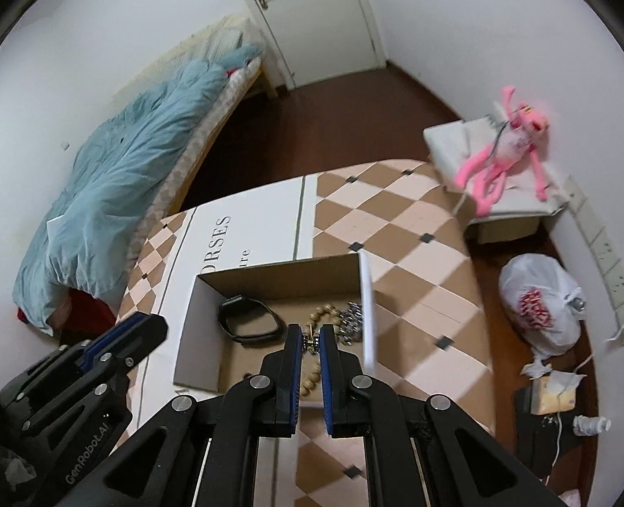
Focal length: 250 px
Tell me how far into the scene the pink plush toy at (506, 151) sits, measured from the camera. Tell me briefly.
About 525 mm from the camera.
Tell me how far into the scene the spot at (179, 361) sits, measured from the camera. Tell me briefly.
About 203 mm from the camera.
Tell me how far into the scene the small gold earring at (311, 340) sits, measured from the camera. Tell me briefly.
About 243 mm from the camera.
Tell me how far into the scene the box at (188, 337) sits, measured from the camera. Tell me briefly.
About 223 mm from the camera.
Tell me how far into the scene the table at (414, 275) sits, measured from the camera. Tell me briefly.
About 253 mm from the camera.
